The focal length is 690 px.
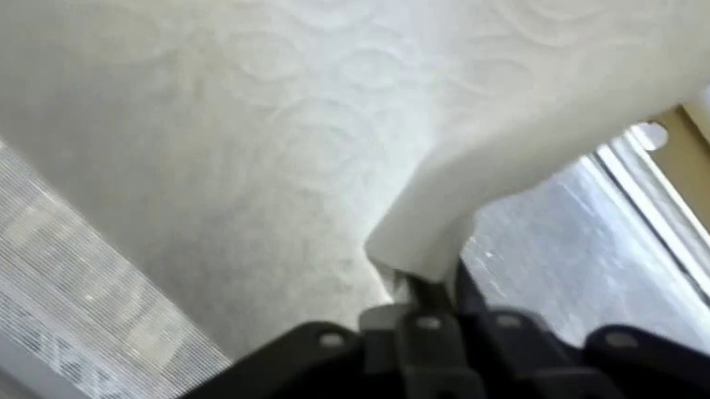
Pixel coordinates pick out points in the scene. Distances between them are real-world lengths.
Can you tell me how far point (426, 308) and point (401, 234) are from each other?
3.0 centimetres

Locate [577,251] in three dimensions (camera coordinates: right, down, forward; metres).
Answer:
(0.149, 0.036, 0.474)

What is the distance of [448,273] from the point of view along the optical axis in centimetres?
15.2

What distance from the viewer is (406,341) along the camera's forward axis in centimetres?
12.2

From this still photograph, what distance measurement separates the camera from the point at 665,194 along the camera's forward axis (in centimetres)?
41.7

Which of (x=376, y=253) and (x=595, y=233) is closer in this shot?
(x=376, y=253)

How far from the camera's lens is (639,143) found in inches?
15.69

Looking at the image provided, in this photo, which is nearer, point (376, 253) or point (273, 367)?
point (273, 367)

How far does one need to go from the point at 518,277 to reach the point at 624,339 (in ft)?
1.12

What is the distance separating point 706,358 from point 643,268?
0.38 metres

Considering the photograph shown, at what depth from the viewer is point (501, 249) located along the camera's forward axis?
45.5 centimetres

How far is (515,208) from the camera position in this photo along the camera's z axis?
456 mm

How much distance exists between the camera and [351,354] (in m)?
0.12

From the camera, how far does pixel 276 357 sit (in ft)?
0.37

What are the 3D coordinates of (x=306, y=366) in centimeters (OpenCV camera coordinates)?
(-0.8, 2.7, 11.1)

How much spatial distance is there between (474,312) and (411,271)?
22 mm

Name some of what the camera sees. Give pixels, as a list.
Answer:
- tissue paper (258, 67)
